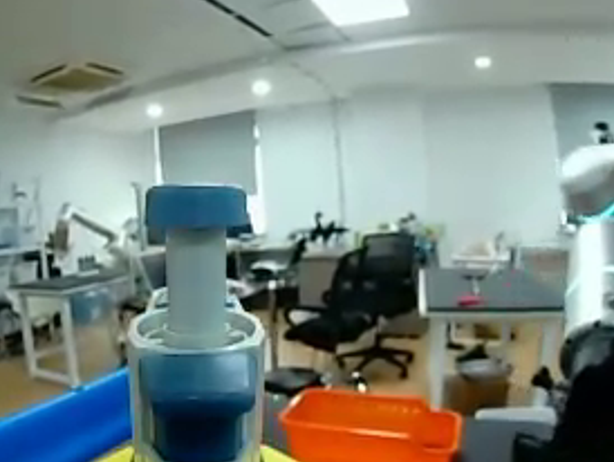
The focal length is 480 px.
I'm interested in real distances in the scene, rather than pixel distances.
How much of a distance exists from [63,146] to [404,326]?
4417 mm

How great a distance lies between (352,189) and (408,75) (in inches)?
59.83

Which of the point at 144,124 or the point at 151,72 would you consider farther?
the point at 144,124

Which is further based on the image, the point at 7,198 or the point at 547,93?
the point at 547,93

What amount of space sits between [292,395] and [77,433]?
1902mm

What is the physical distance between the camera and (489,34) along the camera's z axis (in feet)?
11.644

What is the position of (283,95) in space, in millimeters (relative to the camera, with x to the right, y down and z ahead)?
(-227, -1587, 5448)

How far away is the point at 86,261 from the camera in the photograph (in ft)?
12.023

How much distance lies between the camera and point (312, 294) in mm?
4427

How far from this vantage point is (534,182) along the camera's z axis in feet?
16.411

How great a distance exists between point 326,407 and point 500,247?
10.977 ft

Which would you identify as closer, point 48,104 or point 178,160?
point 48,104

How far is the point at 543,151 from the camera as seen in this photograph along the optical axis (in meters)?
4.963

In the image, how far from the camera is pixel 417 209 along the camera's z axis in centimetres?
537.2

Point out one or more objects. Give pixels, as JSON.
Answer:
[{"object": "pipette", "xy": [200, 454]}]

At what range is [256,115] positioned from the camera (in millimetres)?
6032

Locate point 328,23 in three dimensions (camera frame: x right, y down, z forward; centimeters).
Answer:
(23.8, -164.8, 357.2)

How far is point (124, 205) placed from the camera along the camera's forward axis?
6126 mm
